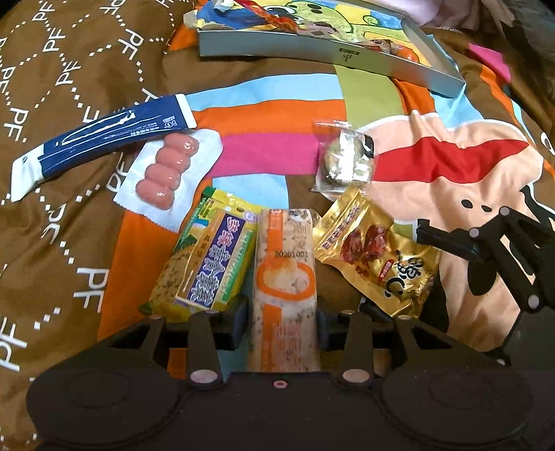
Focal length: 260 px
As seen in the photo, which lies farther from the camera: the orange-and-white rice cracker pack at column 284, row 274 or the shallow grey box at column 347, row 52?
the shallow grey box
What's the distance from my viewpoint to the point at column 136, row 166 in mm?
181 millimetres
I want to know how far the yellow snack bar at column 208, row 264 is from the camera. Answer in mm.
157 millimetres
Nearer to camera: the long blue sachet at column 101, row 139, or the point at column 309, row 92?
the long blue sachet at column 101, row 139
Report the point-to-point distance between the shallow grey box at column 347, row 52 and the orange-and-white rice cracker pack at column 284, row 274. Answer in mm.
254 millimetres
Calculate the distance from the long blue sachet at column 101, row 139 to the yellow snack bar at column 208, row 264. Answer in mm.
136 millimetres
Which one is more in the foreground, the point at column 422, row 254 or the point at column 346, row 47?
the point at column 422, row 254
